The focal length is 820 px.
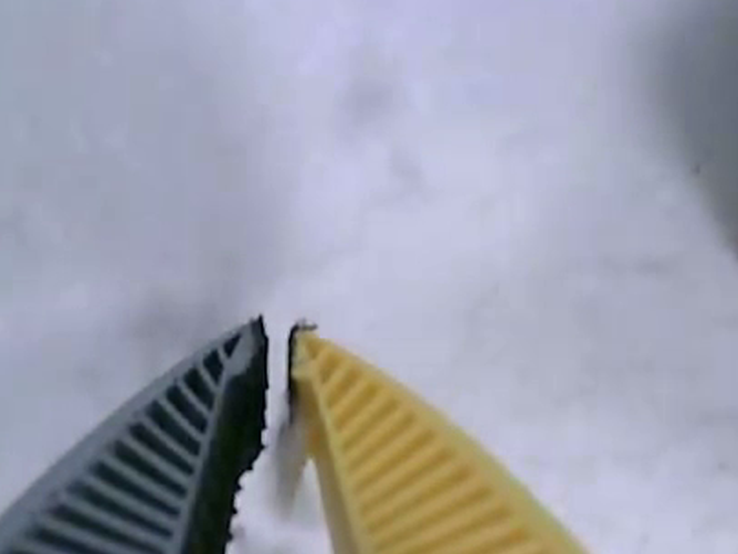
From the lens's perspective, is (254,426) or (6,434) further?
(6,434)

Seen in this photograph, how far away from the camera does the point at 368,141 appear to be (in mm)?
136

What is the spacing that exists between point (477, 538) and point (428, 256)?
0.197ft

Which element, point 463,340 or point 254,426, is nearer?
point 254,426

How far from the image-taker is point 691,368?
0.491 feet

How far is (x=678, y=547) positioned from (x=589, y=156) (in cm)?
7.3

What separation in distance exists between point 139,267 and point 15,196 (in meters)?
0.023

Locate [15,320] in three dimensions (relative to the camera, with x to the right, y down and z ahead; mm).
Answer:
(-58, 7, 133)

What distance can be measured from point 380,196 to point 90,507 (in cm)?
7.0

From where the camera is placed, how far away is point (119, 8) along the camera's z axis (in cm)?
12.7

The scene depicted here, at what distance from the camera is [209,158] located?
0.436 feet

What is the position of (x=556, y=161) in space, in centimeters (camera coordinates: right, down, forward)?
(3.2, -2.0, 14.0)

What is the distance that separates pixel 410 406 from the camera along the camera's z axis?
0.352 ft

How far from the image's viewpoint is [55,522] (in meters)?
0.085

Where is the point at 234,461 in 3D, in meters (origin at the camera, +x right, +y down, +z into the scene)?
(-0.017, 0.023, 0.104)

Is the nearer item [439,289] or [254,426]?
[254,426]

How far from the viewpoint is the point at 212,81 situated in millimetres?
131

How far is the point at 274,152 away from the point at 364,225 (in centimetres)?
1.9

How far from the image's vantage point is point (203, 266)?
136 millimetres

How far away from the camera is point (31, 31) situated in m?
0.126
